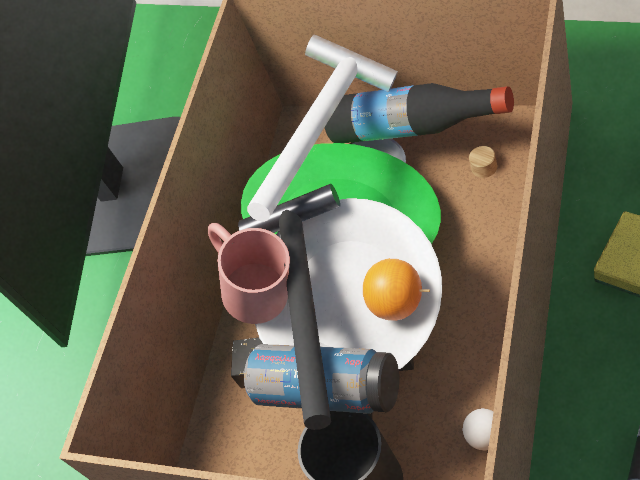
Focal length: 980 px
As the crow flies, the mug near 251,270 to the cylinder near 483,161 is 0.3m.
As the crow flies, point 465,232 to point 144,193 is 0.5m.
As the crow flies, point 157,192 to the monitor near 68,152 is 0.2m.
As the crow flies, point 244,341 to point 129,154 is 0.4m.
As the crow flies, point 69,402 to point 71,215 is 0.2m.
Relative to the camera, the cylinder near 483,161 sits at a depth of 1.2m.
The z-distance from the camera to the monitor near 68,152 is 1.2m.
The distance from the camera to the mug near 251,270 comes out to 1.1m.
